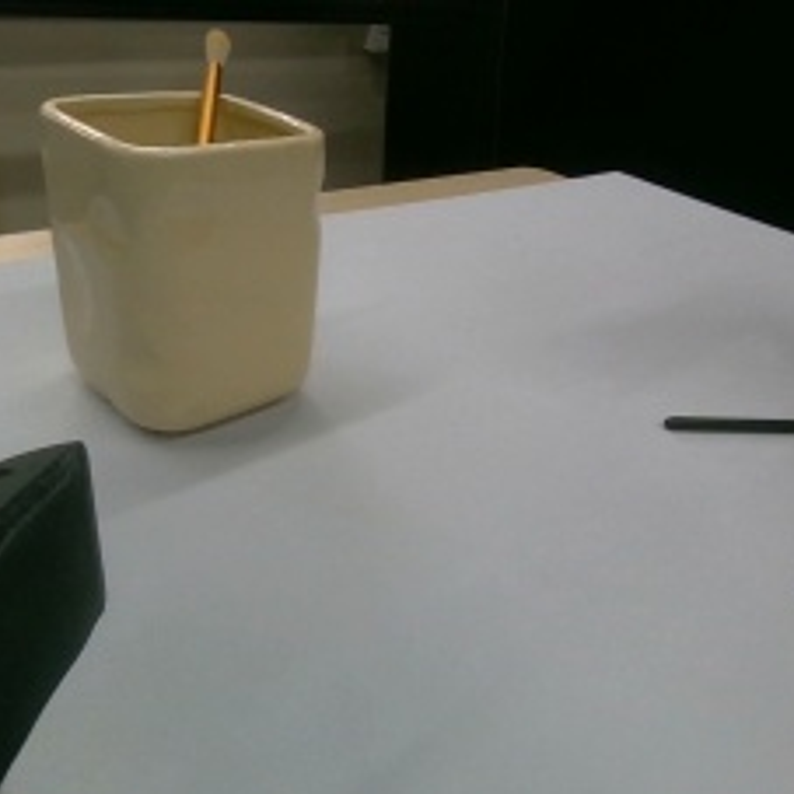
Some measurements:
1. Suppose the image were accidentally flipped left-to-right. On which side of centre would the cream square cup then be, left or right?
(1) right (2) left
1
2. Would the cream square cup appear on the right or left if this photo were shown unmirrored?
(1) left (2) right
1
